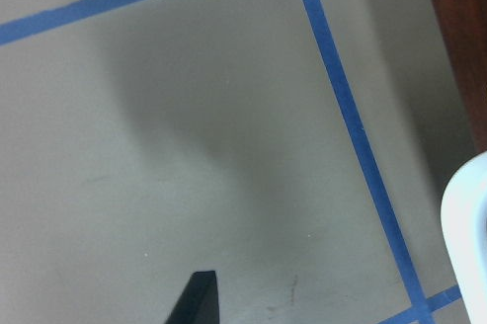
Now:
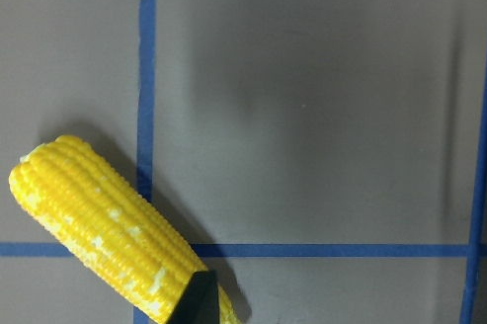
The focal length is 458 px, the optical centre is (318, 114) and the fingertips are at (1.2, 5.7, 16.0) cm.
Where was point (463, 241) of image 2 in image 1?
[407, 305]
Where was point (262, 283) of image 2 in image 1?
out of view
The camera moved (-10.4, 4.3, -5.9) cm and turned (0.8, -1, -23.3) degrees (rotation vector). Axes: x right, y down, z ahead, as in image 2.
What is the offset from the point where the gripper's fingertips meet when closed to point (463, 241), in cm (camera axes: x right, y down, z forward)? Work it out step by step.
Same point in image 1: (407, 305)
Lens distortion: small
Without the rotation = (407, 305) rotated by (-0.8, 1, 23.3) degrees = (331, 334)
Disparity in x = 331 - 463 = -132 px
Pixels from centre = 331 - 318 = 13 px
Depth = (focal length · move right - pixels from centre · move ahead) / disparity = (458 · (-10.4) - 13 · (-5.9)) / (-132) = (-4763.2 - (-76.7)) / (-132) = -4686.5 / (-132) = 35.5 cm
Right of the camera = (x - centre x) · depth / focal length = (463 - 318) · 35.5 / 458 = 11.2 cm
Down from the camera = (y - centre y) · depth / focal length = (241 - 114) · 35.5 / 458 = 9.8 cm
Offset = (right, down, depth) - fingertips = (11.2, 9.8, 35.5) - (1.2, 5.7, 16.0) = (10.0, 4.1, 19.5) cm
Between the fingers? no
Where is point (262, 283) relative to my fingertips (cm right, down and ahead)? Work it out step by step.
Same point in image 1: out of view, so can't triangulate
Depth ≈ 32.8 cm
Right of the camera = (x - centre x) · depth / focal length = (262 - 318) · 32.8 / 458 = -4.0 cm
Down from the camera = (y - centre y) · depth / focal length = (283 - 114) · 32.8 / 458 = 12.1 cm
Offset = (right, down, depth) - fingertips = (-4.0, 12.1, 32.8) - (1.2, 5.7, 16.0) = (-5.2, 6.4, 16.8) cm
Between the fingers? no
